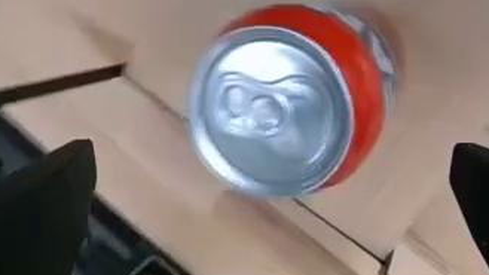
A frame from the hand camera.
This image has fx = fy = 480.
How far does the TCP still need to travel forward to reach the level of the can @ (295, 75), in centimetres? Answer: 5.3
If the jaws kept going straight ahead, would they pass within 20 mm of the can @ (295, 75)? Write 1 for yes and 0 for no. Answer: 1
